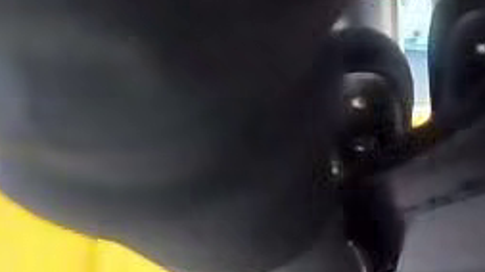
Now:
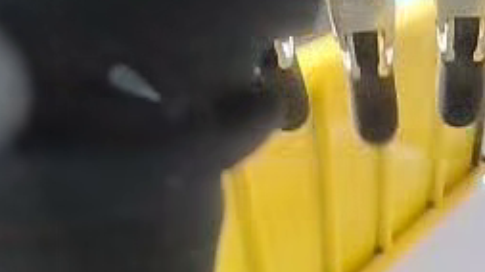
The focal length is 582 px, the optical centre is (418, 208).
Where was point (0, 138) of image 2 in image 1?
moved
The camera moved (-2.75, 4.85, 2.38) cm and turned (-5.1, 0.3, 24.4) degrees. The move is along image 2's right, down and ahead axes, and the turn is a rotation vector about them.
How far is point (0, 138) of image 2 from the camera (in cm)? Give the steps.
Match in image 1: it moved, so can't triangulate
Estimated depth ≈ 5.0 cm
